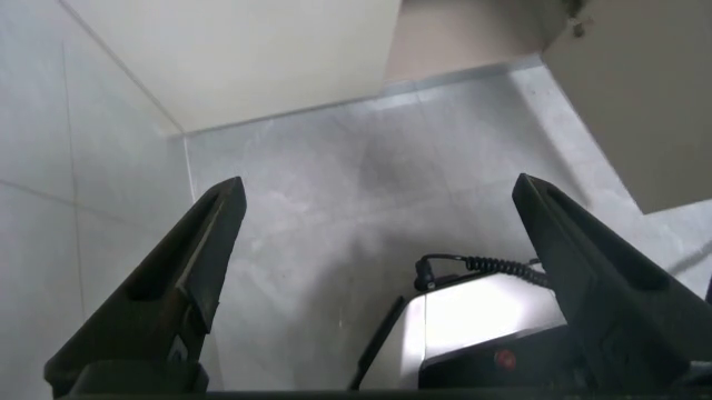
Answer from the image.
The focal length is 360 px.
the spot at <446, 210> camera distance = 84.9 centimetres
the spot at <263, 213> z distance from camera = 82.2 centimetres
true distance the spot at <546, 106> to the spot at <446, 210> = 40.4 centimetres
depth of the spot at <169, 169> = 71.6 centimetres
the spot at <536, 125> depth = 91.9 centimetres
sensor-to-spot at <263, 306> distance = 78.3 centimetres
